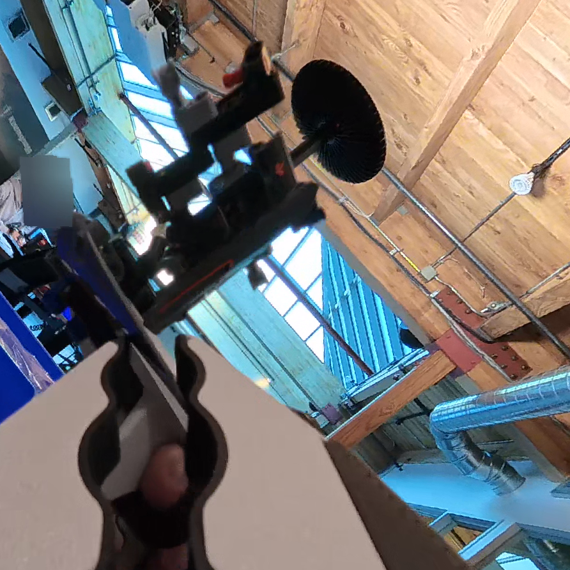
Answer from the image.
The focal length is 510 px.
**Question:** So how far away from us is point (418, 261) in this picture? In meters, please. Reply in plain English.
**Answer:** The z-distance from the camera to point (418, 261) is 4.760 meters.

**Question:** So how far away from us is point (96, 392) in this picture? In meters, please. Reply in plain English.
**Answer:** The z-distance from the camera to point (96, 392) is 0.099 meters.

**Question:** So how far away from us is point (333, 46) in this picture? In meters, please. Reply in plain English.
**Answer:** The z-distance from the camera to point (333, 46) is 4.377 meters.

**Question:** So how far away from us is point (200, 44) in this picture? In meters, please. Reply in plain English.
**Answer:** The z-distance from the camera to point (200, 44) is 5.160 meters.

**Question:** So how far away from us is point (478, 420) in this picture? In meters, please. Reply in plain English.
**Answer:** The z-distance from the camera to point (478, 420) is 4.095 meters.

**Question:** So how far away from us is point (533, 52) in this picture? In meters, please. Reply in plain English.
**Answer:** The z-distance from the camera to point (533, 52) is 3.304 meters.

